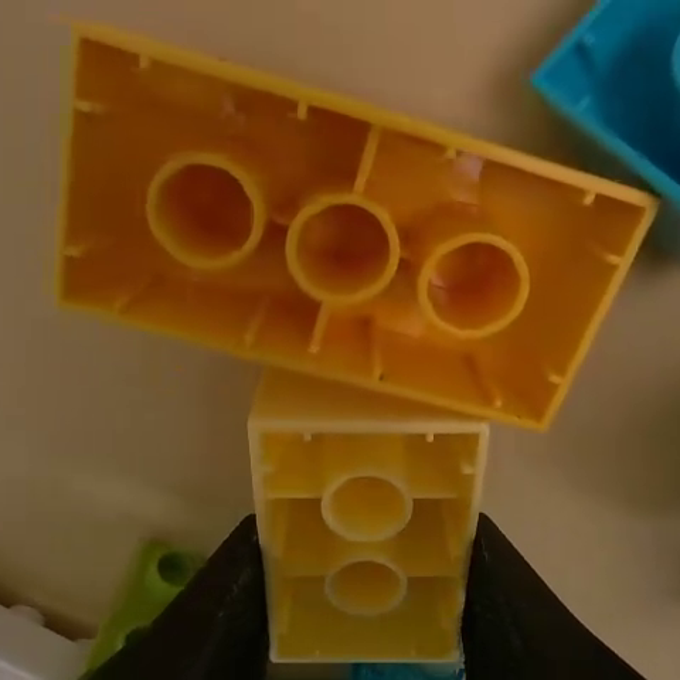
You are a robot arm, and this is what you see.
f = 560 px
[request] Tell me how wide the longer orange block @ x=265, y=149 is.
[1] 2.1 in [2] 5.7 in [3] 1.2 in [4] 3.4 in
[reply] [3]
[request] From end to end, how long is the longer orange block @ x=265, y=149?
[1] 2.5 in [2] 0.7 in [3] 1.3 in [4] 0.3 in
[reply] [1]
